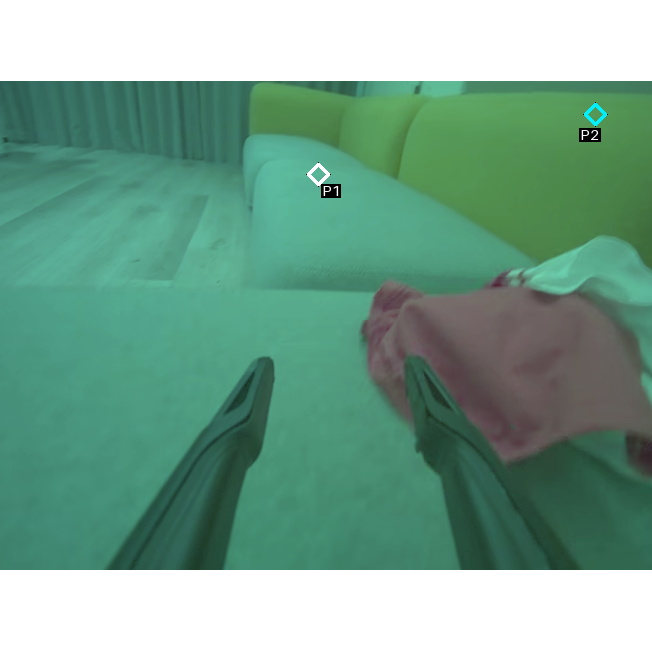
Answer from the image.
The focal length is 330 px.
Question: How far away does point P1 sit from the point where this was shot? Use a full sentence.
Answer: Seen from the camera, point P1 lies at a depth of 1.000 m.

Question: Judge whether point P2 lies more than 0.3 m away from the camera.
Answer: yes

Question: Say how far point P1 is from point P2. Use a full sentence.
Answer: Point P2 lies at a distance from point P1 of about 0.665 m.

